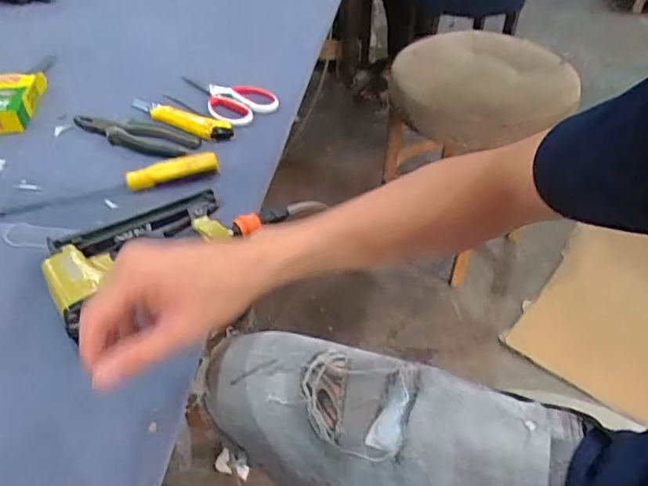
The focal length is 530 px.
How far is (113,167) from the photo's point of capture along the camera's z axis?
0.701m

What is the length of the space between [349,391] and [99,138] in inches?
19.99

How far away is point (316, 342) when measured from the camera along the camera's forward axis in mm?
560

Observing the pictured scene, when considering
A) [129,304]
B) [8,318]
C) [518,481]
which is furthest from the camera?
[8,318]

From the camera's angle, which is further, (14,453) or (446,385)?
(446,385)

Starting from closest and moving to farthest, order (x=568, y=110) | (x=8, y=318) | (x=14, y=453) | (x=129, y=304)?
(x=129, y=304) < (x=14, y=453) < (x=8, y=318) < (x=568, y=110)

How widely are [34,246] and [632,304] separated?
163.8 cm

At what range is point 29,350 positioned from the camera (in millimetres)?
471

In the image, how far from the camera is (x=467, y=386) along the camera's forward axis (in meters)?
0.509

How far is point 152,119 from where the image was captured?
78.1cm

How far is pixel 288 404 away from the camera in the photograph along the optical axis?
50.4cm

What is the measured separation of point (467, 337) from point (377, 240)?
110.6 cm

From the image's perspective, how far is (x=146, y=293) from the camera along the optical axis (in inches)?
13.50

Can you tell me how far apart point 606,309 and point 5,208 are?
159.8cm

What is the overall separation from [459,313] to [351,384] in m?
0.992

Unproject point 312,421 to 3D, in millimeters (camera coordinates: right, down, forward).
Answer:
(-11, 167, 498)

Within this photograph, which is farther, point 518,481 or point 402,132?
point 402,132

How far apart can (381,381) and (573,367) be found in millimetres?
1316

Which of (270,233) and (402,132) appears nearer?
(270,233)

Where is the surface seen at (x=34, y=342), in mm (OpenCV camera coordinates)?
(-259, 89, 476)

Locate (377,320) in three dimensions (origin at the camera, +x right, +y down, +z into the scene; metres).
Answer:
(0.139, 0.201, 1.387)

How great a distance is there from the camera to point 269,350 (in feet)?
1.784

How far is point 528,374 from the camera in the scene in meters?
1.388
